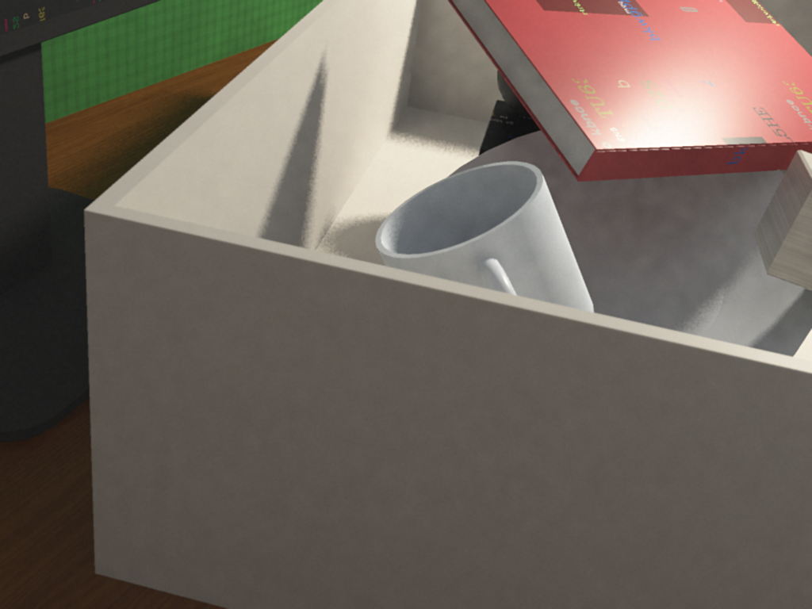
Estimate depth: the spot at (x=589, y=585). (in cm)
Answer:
38 centimetres
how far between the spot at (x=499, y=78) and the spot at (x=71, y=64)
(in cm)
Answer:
34 centimetres
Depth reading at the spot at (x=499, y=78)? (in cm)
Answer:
71 centimetres
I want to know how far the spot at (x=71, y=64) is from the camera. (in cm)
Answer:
81 centimetres
